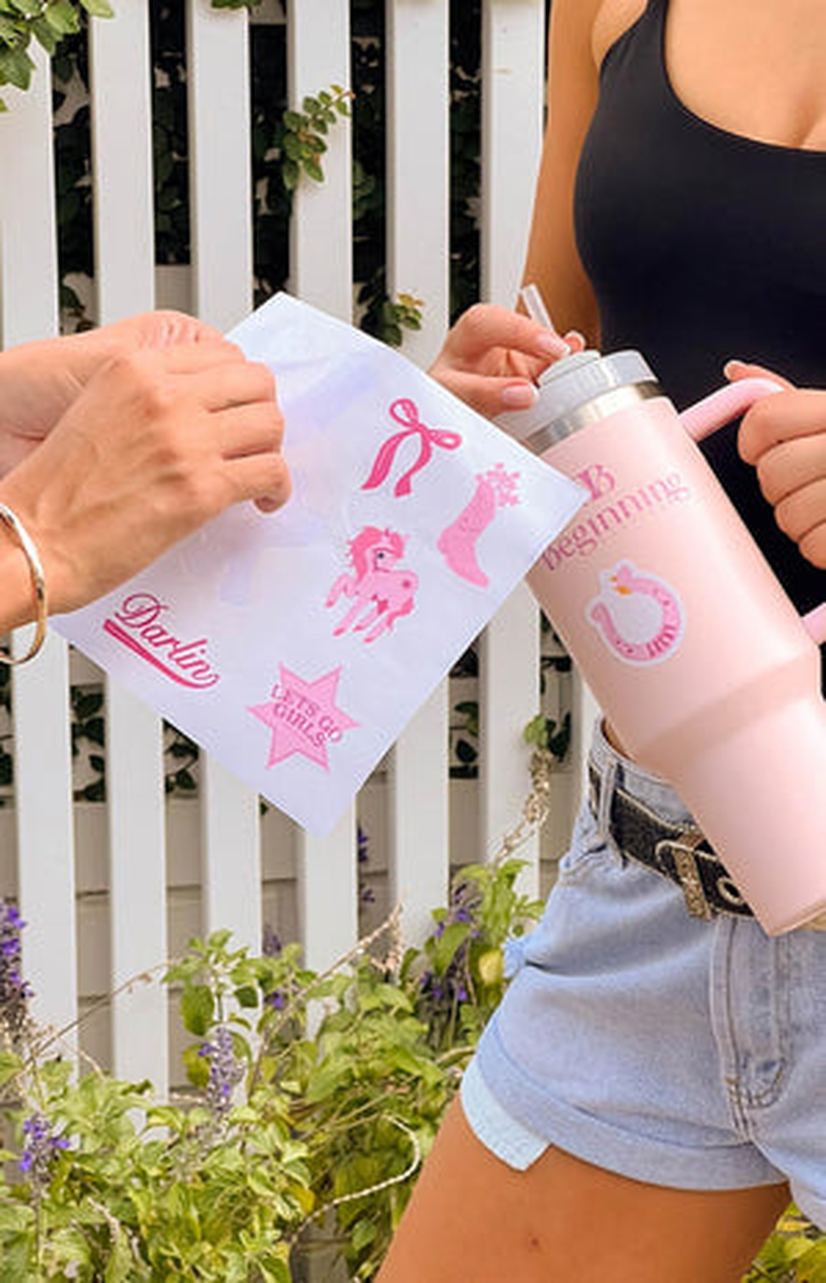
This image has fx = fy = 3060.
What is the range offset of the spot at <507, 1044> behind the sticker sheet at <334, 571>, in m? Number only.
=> 0.31
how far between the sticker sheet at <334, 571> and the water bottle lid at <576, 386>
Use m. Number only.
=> 0.18
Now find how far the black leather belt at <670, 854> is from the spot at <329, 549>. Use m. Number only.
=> 0.32
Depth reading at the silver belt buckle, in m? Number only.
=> 1.98
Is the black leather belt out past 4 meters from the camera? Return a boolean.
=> False
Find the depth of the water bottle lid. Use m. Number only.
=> 1.83
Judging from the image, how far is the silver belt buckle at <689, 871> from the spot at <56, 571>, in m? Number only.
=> 0.47
